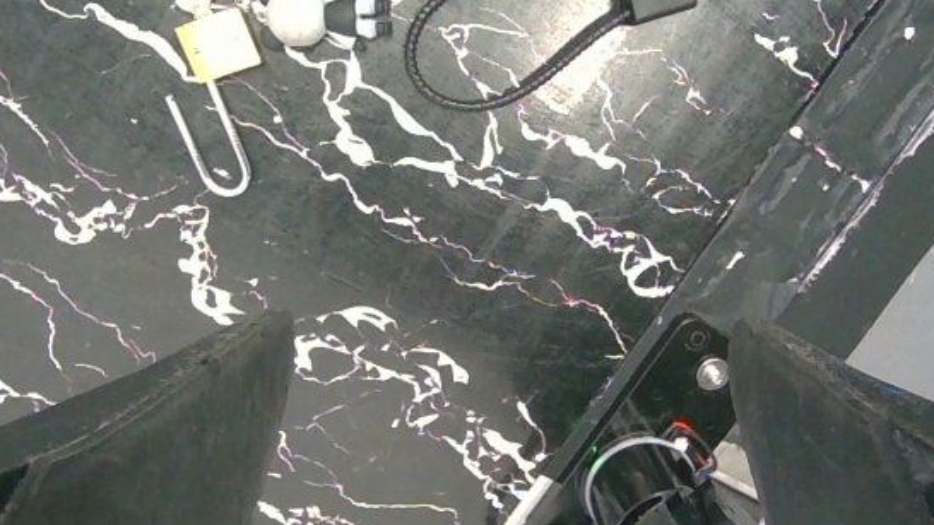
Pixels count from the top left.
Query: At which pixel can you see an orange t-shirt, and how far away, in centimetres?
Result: I can't answer that: there isn't an orange t-shirt in the photo.
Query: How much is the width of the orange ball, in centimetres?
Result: I can't see the orange ball here.
